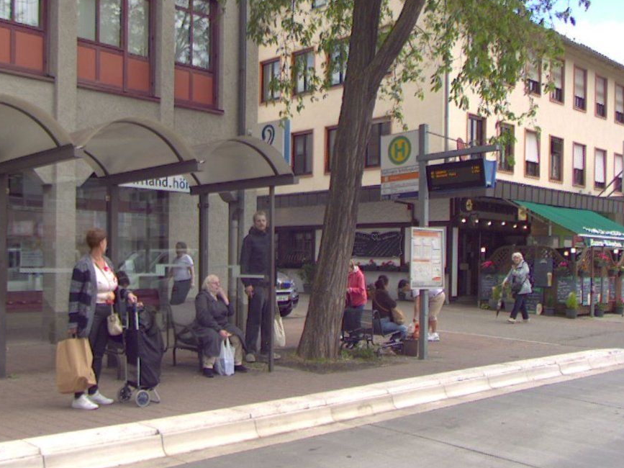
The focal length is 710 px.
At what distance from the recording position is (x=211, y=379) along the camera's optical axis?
7.84 m

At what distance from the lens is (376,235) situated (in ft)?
82.5

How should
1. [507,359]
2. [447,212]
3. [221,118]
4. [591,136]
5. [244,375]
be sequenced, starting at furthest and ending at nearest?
[591,136] > [447,212] > [221,118] > [507,359] > [244,375]

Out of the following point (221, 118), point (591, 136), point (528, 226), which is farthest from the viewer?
point (591, 136)

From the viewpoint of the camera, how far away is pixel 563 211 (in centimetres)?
2274

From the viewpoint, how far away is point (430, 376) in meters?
8.35

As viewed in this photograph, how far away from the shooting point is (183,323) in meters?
8.75

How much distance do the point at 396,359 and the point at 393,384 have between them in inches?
111

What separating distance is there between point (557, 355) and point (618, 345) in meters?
4.03

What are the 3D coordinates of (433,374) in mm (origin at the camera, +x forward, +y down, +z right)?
(8472, 1565, 1372)

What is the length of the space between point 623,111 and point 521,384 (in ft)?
95.9

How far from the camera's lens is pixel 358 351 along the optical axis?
440 inches

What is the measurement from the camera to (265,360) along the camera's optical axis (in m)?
9.55

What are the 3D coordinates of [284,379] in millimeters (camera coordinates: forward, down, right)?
(8058, 1576, -323)

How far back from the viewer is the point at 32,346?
32.5 feet

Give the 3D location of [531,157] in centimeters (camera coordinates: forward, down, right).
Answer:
(2826, -269, 800)

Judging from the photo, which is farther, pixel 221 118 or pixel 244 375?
pixel 221 118

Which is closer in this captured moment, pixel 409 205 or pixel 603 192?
pixel 409 205

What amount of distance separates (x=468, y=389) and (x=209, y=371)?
9.90ft

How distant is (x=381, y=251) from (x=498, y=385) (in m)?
16.1

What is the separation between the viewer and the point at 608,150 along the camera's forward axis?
109 ft

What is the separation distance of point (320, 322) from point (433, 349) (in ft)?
8.99

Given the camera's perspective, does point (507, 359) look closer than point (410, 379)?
No
